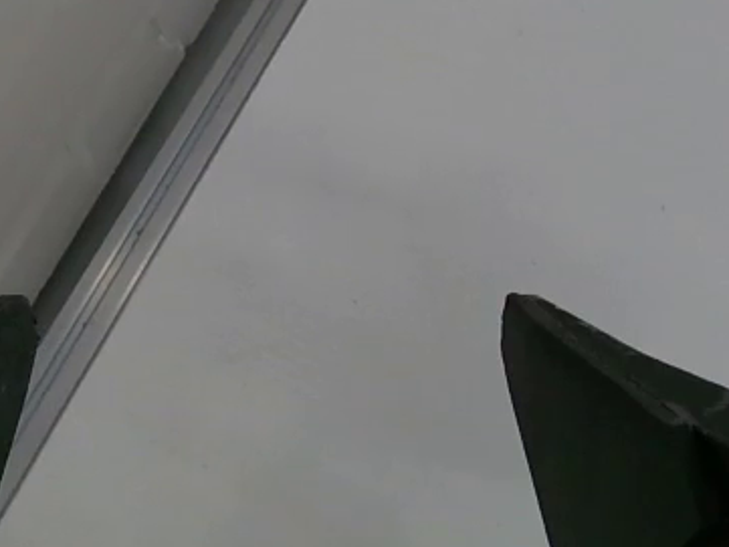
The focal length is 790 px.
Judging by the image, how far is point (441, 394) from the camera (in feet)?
0.879

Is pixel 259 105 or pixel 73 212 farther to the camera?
pixel 73 212

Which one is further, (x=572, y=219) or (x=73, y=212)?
(x=73, y=212)

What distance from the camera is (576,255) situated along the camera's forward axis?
280 millimetres

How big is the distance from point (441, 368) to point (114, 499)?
0.402 feet

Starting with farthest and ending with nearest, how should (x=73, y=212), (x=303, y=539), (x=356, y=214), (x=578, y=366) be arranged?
(x=73, y=212) > (x=356, y=214) > (x=303, y=539) > (x=578, y=366)

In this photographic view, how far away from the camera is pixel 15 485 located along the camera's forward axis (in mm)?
288

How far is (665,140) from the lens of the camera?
29.1 centimetres

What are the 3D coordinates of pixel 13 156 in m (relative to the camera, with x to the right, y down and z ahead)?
(-0.163, -0.054, 0.351)

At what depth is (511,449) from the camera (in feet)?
0.842

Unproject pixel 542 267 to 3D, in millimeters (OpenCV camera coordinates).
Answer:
(61, -3, 280)

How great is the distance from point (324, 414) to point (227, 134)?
0.133 m

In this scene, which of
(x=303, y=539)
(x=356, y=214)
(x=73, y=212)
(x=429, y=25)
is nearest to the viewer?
(x=303, y=539)

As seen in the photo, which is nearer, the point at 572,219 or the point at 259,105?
the point at 572,219

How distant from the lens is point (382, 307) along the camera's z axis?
0.286 meters

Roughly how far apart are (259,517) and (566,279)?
5.13 inches

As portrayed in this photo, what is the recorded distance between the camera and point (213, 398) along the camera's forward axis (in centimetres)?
28.3

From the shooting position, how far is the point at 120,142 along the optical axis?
1.315ft

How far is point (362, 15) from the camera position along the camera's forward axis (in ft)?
1.138

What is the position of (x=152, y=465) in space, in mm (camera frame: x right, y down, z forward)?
(-75, 67, 277)

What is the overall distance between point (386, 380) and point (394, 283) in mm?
36

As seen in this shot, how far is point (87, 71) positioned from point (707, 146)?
0.278 m

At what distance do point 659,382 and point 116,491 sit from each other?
223 millimetres
